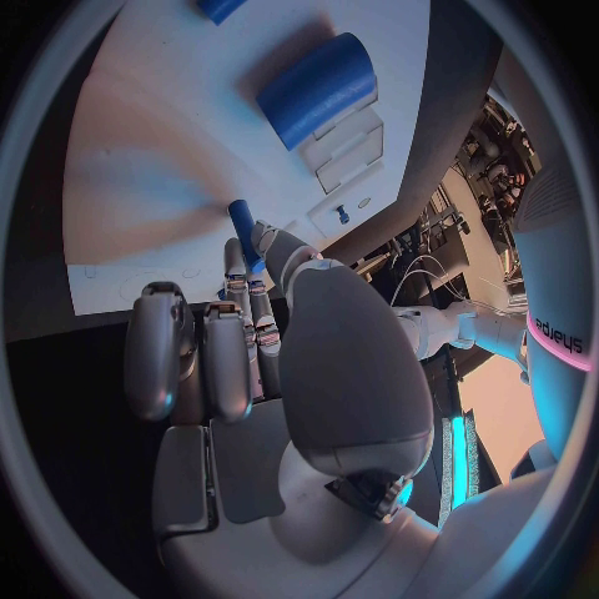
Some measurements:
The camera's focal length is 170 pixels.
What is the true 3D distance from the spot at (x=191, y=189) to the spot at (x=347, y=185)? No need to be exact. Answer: Somewhere around 17 centimeters.
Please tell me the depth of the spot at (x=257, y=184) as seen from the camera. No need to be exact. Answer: Around 13 centimeters.
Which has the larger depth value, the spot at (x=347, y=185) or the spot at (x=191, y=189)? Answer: The spot at (x=347, y=185) is deeper.
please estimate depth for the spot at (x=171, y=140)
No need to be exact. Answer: About 7 centimeters from the camera.
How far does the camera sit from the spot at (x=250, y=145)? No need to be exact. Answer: The spot at (x=250, y=145) sits about 10 centimeters away.
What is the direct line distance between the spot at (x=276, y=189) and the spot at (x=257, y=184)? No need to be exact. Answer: The distance is about 2 centimeters.
